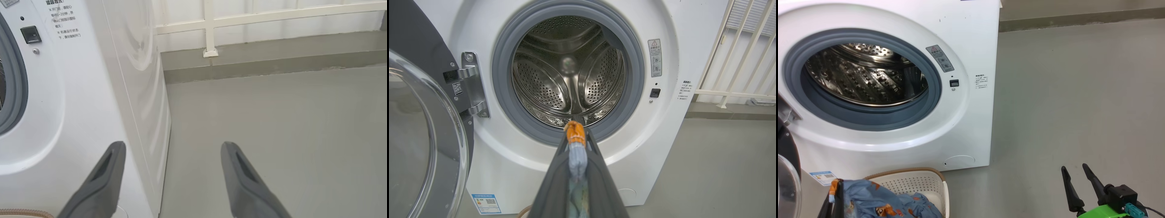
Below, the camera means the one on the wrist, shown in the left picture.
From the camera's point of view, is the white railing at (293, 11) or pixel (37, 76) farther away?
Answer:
the white railing at (293, 11)
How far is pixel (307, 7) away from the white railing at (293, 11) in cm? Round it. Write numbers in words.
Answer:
six centimetres
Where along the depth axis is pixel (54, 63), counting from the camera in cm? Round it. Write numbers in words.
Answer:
thirty centimetres
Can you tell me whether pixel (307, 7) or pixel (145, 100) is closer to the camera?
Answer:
pixel (145, 100)
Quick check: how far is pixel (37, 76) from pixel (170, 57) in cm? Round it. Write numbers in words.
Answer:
eighty-six centimetres
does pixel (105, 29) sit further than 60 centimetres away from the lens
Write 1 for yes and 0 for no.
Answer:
0
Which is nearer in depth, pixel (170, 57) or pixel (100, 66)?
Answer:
pixel (100, 66)
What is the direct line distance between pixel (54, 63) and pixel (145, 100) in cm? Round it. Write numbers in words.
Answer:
twenty centimetres
